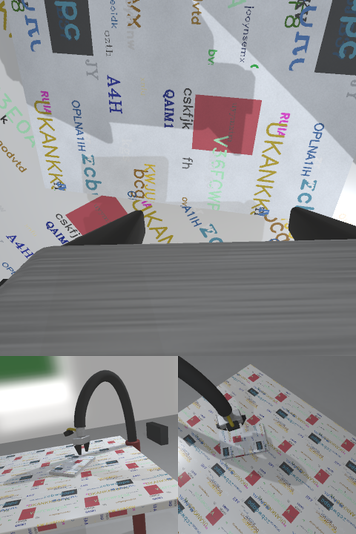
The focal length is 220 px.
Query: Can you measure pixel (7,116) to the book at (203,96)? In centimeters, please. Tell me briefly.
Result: I'd say 15.5 cm.
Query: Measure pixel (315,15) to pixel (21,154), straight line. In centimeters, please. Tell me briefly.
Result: Close to 22.6 cm.
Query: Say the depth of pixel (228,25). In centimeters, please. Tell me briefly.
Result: I'd say 11.7 cm.
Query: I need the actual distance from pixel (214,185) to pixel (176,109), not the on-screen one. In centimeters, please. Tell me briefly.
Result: Somewhere around 5.7 cm.
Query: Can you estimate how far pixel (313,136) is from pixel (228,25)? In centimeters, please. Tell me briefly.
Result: About 8.0 cm.
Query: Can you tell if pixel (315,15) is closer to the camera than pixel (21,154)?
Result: yes
